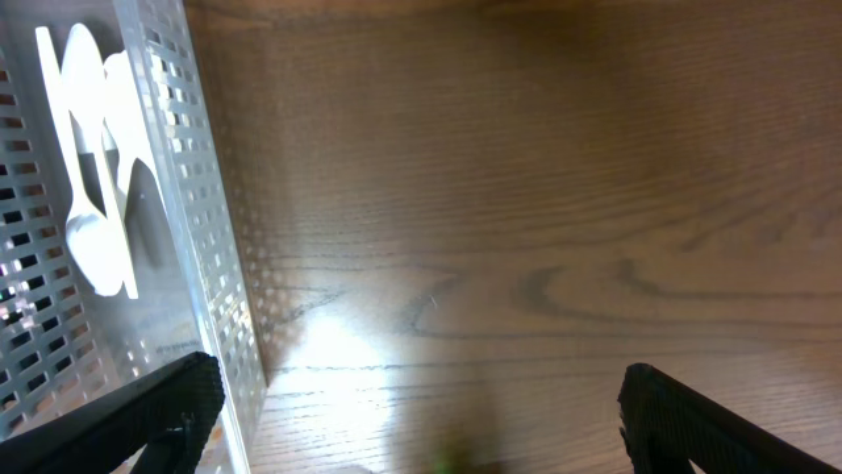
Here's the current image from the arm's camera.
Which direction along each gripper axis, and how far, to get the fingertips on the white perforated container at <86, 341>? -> 22.4 centimetres to the left, 11.3 centimetres down, 15.6 centimetres forward.
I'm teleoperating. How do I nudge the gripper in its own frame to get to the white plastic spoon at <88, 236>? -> 21.1 centimetres to the left, 4.2 centimetres down, 17.2 centimetres forward.
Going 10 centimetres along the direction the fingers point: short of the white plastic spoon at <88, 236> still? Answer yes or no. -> Yes.
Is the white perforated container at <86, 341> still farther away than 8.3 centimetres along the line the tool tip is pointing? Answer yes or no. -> Yes.
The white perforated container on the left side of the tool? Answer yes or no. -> Yes.
